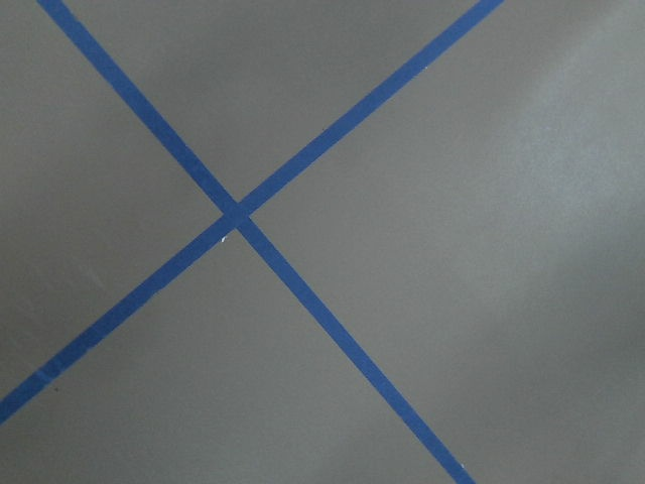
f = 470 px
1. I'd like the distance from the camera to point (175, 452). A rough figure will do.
28 centimeters
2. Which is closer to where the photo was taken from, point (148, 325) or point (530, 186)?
Point (148, 325)
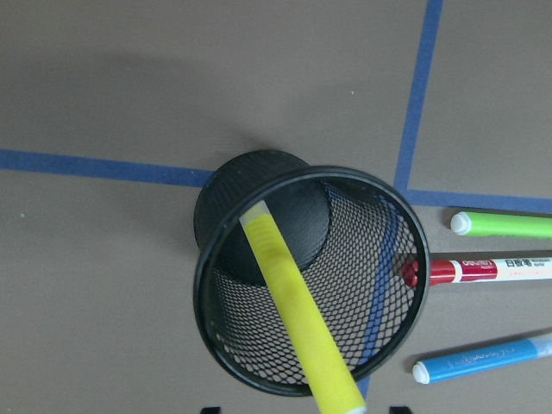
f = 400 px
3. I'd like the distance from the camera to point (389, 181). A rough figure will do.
25 centimeters
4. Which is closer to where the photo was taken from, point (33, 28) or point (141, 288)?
Point (33, 28)
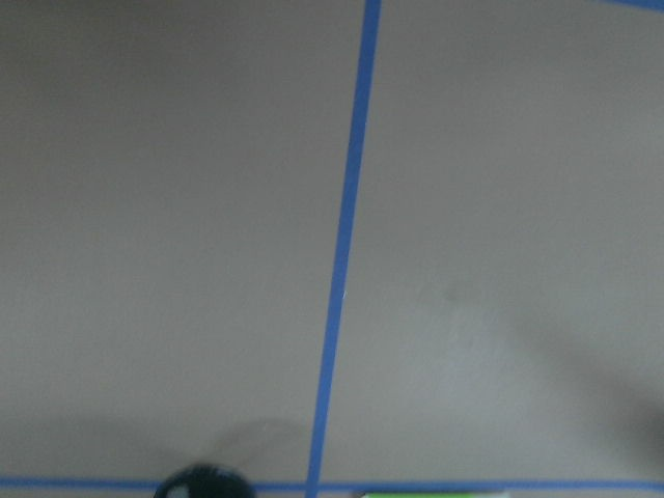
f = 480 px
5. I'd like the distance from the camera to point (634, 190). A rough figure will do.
35 centimeters
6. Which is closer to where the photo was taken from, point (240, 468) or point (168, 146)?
Point (168, 146)
